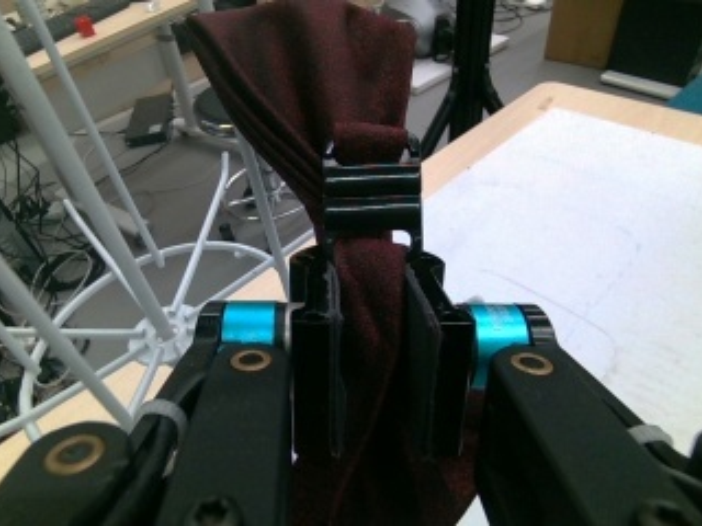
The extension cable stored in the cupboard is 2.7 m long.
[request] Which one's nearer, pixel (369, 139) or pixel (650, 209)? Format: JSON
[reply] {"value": "pixel (369, 139)"}
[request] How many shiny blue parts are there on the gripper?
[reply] Two
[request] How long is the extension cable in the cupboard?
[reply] 2.7 m
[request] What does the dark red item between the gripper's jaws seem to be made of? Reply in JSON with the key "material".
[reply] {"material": "fabric"}
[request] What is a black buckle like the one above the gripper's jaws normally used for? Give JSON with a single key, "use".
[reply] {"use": "fastening or adjusting a strap"}
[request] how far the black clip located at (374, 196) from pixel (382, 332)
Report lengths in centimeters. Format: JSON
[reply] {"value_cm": 3.1}
